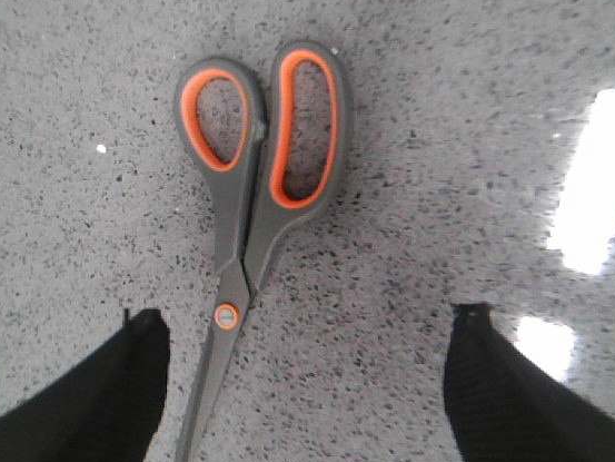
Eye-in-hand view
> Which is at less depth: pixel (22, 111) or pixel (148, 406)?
pixel (148, 406)
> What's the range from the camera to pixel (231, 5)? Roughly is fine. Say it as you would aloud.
twenty-three centimetres
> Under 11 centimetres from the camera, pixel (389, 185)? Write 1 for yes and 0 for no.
0
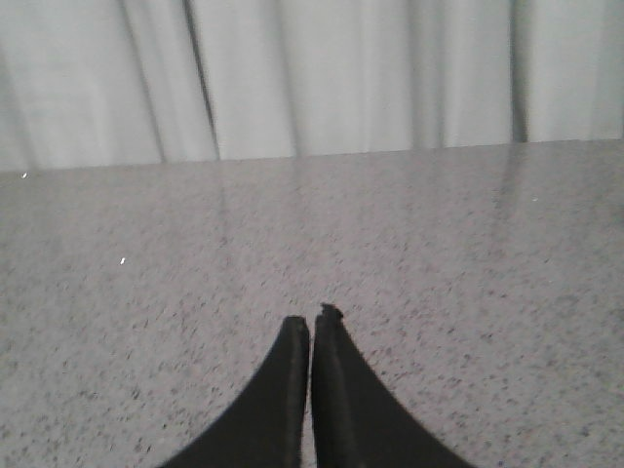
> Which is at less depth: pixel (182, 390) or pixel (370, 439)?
pixel (370, 439)
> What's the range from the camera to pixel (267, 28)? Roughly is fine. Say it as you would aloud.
fifty-eight centimetres
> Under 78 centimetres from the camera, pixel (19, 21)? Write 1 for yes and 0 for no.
1
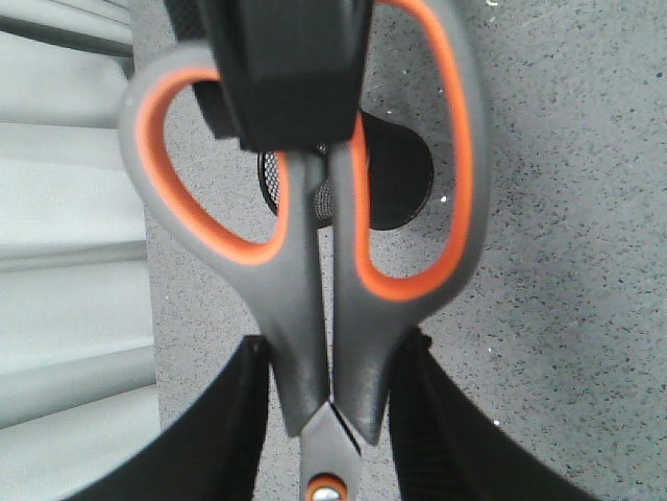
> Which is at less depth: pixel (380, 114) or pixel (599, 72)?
pixel (599, 72)
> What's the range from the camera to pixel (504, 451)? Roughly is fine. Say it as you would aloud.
seven centimetres
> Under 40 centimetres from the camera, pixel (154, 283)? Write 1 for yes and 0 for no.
0
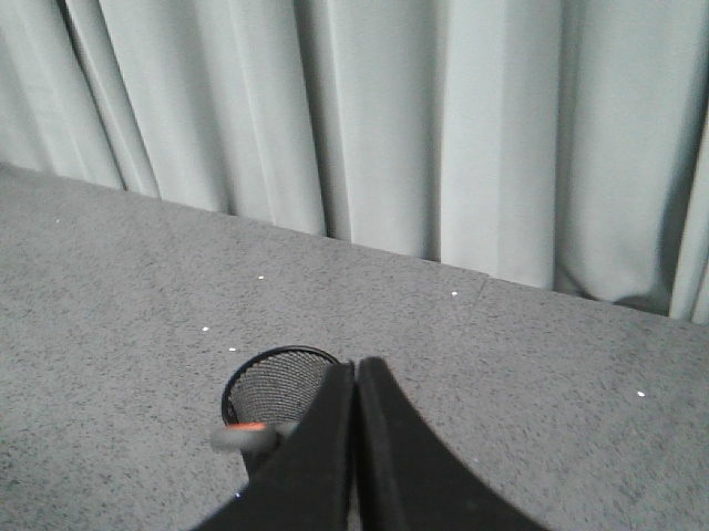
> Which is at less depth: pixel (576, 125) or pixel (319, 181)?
pixel (576, 125)
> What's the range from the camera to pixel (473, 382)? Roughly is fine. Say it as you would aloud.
fifty centimetres
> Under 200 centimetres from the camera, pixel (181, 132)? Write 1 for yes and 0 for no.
1
